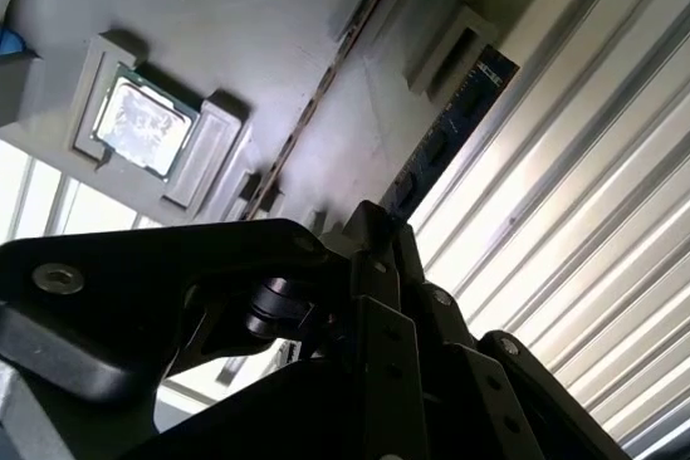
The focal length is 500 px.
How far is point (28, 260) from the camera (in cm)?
7.3
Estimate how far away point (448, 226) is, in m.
0.245
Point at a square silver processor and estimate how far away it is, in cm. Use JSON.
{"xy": [142, 127], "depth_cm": 20.8}
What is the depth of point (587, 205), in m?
0.236
